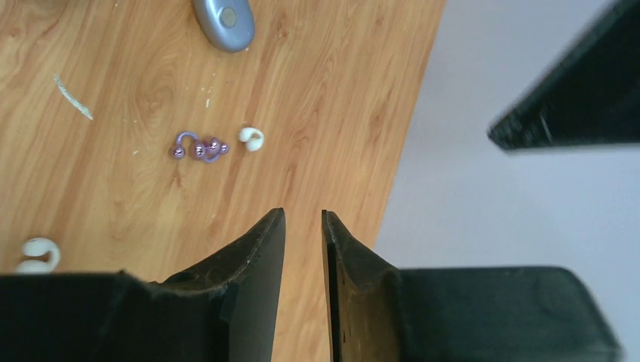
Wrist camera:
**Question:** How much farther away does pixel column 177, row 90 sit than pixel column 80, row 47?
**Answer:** 6.2 centimeters

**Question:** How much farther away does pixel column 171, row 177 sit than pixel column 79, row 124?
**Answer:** 6.6 centimeters

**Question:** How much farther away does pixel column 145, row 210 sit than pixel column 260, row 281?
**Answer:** 18.4 centimeters

